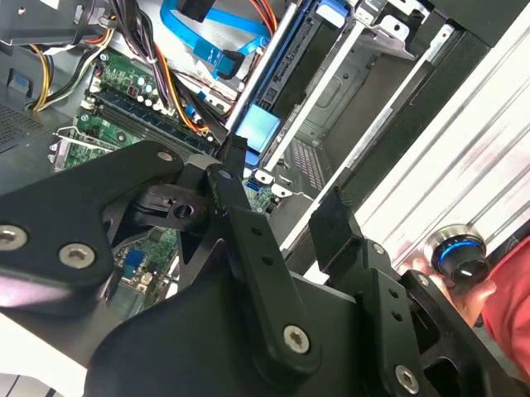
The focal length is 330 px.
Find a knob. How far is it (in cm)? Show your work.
Pixel: (460, 252)
Edges: (440, 228), (479, 282)
Span in the image = √((479 - 440)² + (282 - 228)²) = 67 px
Physical span ≈ 7.9 cm
Distance from the camera = focal length × physical span / span in the image = 330 × 7.9 / 67 = 38.9 cm
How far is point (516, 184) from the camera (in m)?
0.396
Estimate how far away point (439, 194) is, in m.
0.407
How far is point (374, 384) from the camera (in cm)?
6.5
